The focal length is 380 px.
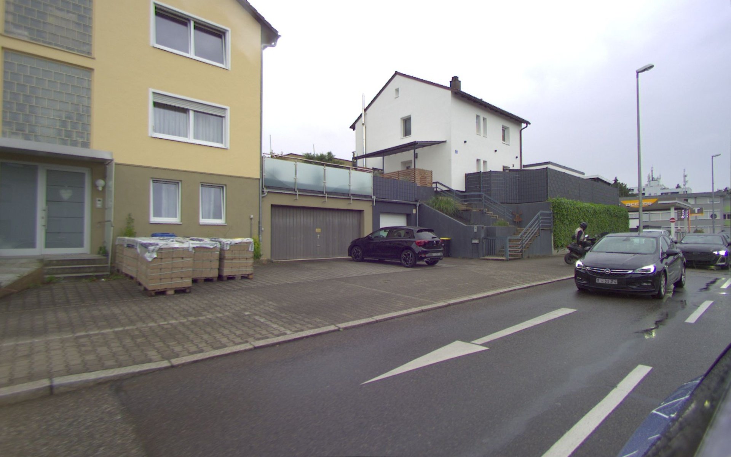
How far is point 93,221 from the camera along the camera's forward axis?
10849 millimetres

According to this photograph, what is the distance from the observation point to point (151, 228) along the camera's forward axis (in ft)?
38.8

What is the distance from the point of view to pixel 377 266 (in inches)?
528

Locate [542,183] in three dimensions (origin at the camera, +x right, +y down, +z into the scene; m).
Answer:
(10.27, -2.19, 21.32)

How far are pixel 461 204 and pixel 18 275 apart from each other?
18.8m

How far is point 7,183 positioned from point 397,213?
1511 cm

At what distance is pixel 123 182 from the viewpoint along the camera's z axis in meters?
11.4

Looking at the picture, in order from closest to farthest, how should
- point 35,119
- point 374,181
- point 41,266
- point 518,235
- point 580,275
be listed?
point 41,266 → point 580,275 → point 35,119 → point 374,181 → point 518,235

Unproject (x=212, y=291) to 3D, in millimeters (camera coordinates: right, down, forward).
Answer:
(-3160, 1380, 8070)

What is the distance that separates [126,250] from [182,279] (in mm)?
2322

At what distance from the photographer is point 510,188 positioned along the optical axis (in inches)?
878

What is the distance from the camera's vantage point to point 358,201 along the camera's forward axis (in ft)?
58.3

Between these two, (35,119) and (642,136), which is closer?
(35,119)

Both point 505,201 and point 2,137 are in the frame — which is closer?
point 2,137

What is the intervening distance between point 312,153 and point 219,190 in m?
13.3

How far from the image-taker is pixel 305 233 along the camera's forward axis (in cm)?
1611

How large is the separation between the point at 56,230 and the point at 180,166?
12.2 ft

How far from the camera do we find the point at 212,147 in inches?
518

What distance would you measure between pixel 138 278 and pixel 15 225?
4525 millimetres

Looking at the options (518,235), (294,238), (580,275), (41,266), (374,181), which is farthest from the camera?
(518,235)

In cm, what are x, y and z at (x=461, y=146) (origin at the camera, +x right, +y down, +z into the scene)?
(615, -459, 2313)

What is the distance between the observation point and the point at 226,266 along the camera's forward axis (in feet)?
31.0

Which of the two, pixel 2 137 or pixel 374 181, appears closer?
pixel 2 137
